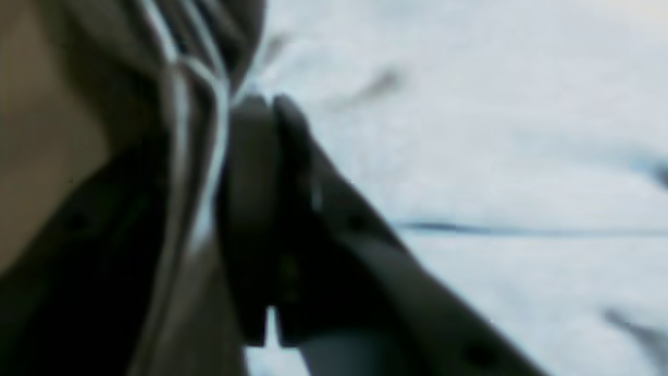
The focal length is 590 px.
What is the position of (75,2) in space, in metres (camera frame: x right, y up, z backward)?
(-0.053, 0.038, -0.113)

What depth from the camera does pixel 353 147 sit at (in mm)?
164

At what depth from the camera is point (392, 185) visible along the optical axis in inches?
6.81

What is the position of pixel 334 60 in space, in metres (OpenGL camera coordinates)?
(-0.001, 0.035, -0.162)

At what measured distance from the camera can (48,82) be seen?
0.376ft

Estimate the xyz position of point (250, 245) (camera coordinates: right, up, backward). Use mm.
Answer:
(-14, -10, -100)

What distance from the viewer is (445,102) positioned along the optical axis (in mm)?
190

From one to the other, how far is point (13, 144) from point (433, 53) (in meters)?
0.126

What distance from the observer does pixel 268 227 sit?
3.95 inches

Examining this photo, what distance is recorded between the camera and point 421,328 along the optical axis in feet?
0.230

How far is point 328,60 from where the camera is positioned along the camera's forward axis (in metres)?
0.160

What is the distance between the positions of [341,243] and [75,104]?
69 mm

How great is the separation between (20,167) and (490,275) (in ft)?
0.485

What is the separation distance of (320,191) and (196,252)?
2.4 centimetres

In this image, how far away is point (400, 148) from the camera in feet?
0.580

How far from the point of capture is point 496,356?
0.226 ft
